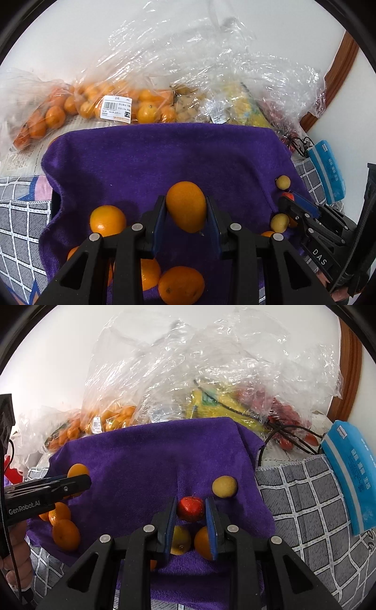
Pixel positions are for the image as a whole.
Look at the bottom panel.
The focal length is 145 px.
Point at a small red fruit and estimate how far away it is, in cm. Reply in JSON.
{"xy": [190, 508], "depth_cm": 11.1}
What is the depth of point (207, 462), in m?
0.18
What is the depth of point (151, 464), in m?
0.20
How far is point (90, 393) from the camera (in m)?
0.24
